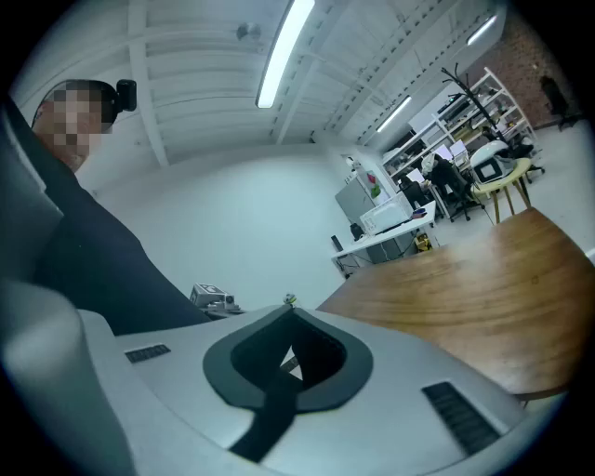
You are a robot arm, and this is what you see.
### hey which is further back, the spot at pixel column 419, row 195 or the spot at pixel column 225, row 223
My answer is the spot at pixel column 419, row 195.

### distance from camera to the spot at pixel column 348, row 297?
It's roughly 0.7 metres from the lens.

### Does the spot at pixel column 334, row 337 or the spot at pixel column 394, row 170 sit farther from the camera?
the spot at pixel column 394, row 170

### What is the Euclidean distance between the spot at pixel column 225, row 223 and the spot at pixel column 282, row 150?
I'd say 1.6 metres.

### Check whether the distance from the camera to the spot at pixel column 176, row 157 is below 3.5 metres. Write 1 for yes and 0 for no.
1

